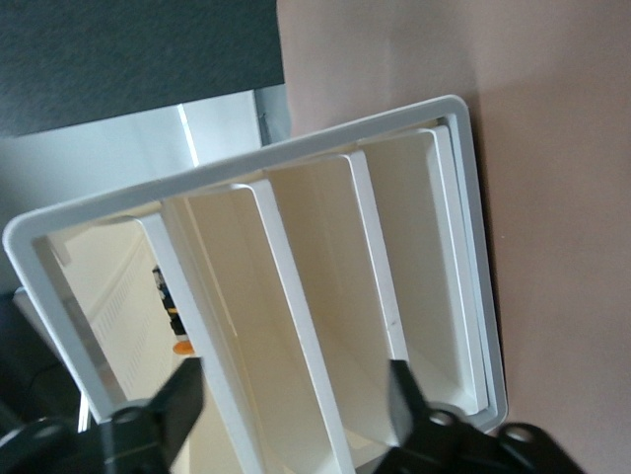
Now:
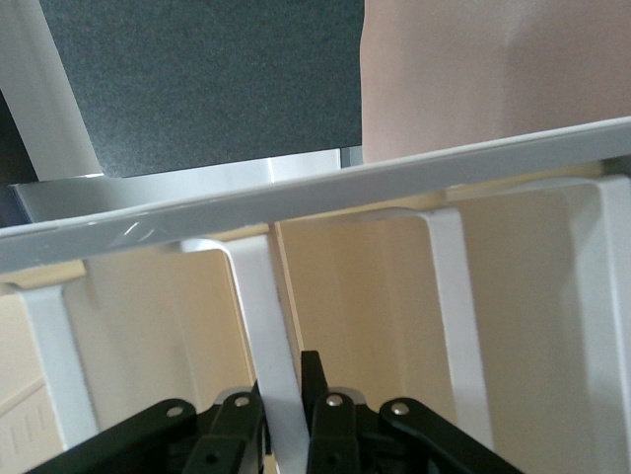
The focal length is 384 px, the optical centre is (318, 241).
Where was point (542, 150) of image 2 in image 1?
[403, 116]
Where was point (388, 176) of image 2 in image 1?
[327, 136]
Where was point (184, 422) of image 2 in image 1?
on the gripper
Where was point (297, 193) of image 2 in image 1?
[282, 149]
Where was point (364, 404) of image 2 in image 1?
on the gripper
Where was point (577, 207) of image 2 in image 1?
[426, 143]
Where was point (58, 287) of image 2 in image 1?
[157, 213]
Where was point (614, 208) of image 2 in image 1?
[442, 143]
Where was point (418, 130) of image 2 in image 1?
[334, 86]
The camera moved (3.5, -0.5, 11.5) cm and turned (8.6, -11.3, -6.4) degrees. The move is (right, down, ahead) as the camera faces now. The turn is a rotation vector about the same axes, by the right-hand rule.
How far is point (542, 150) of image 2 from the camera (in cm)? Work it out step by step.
In image 1: (403, 116)
Lens distortion: small
With the camera's turn undone = (403, 116) rotated by (-8.6, 11.3, 6.4) degrees = (493, 186)
Parallax in x = 493 − 542 = -49 px
Pixels from centre = 493 − 318 = 175 px
Depth = (focal length × move right − pixels from centre × move ahead) / parallax = (384 × 3.5 − 175 × 11.5) / (-49) = (1344 − 2012.5) / (-49) = -668.5 / (-49) = 13.6 cm
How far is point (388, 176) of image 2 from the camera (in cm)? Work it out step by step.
In image 1: (327, 136)
Lens distortion: small
With the camera's turn undone = (327, 136) rotated by (-8.6, 11.3, 6.4) degrees = (411, 200)
Parallax in y = 200 − 176 = 24 px
Pixels from centre = 200 − 241 = -41 px
Depth = (focal length × move down − pixels from centre × move ahead) / parallax = (384 × (-0.5) − (-41) × 11.5) / 24 = (-192 − (-471.5)) / 24 = 279.5 / 24 = 11.6 cm
